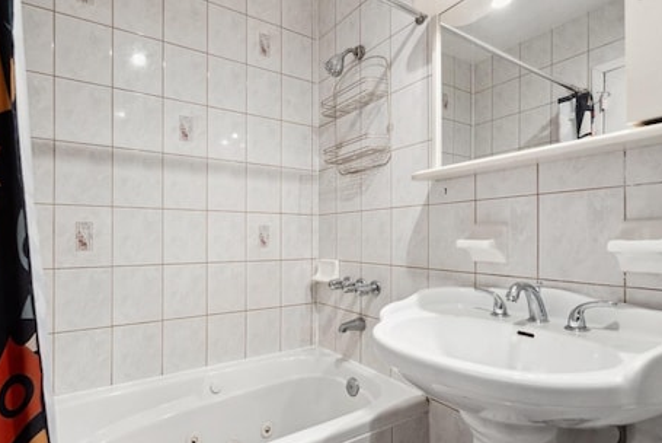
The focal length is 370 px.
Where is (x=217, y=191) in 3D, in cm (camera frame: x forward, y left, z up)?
(175, 55, 14)

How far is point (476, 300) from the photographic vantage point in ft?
4.04

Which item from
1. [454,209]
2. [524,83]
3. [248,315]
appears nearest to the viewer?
[524,83]

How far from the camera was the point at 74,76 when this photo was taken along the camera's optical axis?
4.68ft

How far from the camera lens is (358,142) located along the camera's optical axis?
70.9 inches

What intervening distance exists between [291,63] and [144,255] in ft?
4.07

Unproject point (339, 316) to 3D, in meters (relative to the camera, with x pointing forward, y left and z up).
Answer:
(1.89, -0.04, -0.49)

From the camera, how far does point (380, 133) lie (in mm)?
1703

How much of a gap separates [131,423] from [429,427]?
1.17 meters

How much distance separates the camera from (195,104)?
170 cm

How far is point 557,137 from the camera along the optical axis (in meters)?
1.06

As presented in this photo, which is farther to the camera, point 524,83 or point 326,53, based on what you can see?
point 326,53

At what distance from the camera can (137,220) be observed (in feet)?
5.03

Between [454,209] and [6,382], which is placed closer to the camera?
[6,382]

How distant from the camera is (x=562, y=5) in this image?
43.3 inches

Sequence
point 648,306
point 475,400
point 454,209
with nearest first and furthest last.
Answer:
point 475,400
point 648,306
point 454,209

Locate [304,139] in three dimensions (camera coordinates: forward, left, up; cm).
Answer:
(205, 15, 44)

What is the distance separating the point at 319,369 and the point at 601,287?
1.28 m

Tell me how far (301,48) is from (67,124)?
122 centimetres

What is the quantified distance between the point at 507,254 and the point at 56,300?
64.1 inches

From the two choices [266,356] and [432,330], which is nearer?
[432,330]

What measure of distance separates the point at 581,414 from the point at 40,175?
5.71 feet

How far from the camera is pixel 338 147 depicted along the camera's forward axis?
1925 mm
